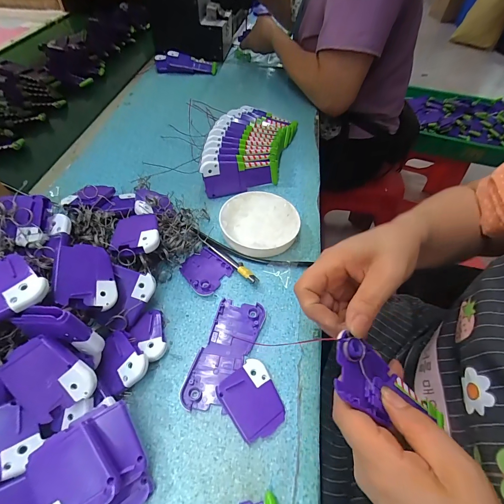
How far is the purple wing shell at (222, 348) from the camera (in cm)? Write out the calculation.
Opposite edges: (246, 303), (198, 410)
Physical span ≈ 12.2 cm
Span in the image = √((246 - 198)² + (410 - 303)²) = 117 px
Focal length ≈ 290 px
Depth = focal length × physical span / span in the image = 290 × 12.2 / 117 = 30.2 cm
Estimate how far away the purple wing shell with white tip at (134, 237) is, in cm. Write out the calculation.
Opposite edges: (111, 239), (160, 239)
Physical span ≈ 5.7 cm
Span in the image = 160 - 111 = 49 px
Depth = focal length × physical span / span in the image = 290 × 5.7 / 49 = 33.7 cm
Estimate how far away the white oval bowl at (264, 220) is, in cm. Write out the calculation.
Opposite edges: (219, 223), (300, 223)
Physical span ≈ 11.1 cm
Span in the image = 300 - 219 = 81 px
Depth = focal length × physical span / span in the image = 290 × 11.1 / 81 = 39.7 cm
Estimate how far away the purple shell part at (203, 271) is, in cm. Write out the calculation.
Opposite edges: (195, 292), (226, 262)
Physical span ≈ 5.3 cm
Span in the image = √((226 - 195)² + (292 - 262)²) = 43 px
Depth = focal length × physical span / span in the image = 290 × 5.3 / 43 = 35.7 cm
